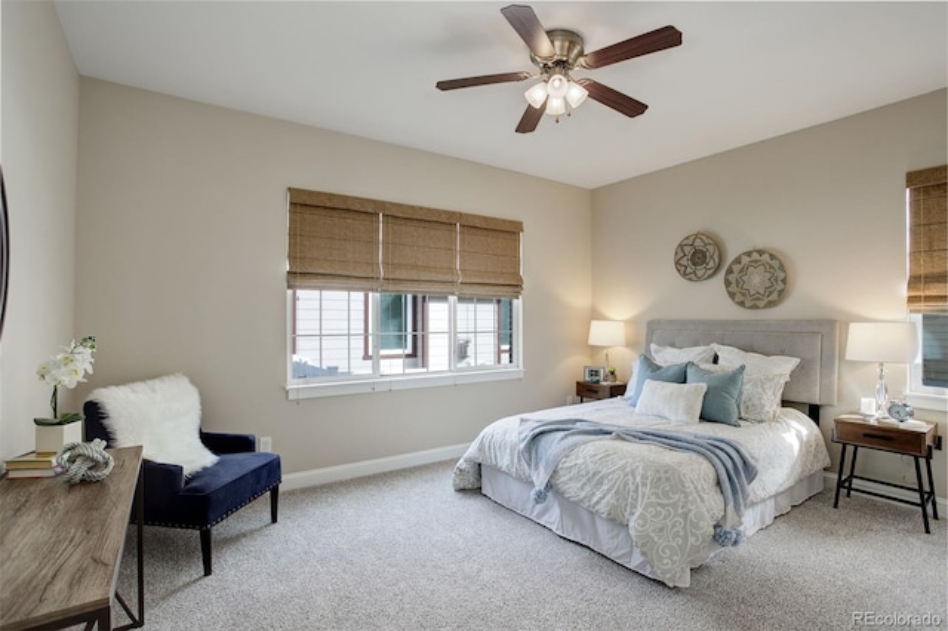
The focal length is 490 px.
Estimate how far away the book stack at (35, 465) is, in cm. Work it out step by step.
Endpoints: (5, 465), (56, 464)
True size ≈ 17.5 cm
Size in the image = √((56 - 5)² + (465 - 464)²) = 51 px
Depth = focal length × true size / size in the image = 490 × 17.5 / 51 = 168.1 cm
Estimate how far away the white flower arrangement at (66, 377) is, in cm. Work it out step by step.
Endpoints: (95, 339), (51, 423)
True size ≈ 36.4 cm
Size in the image = √((95 - 51)² + (423 - 339)²) = 95 px
Depth = focal length × true size / size in the image = 490 × 36.4 / 95 = 187.7 cm
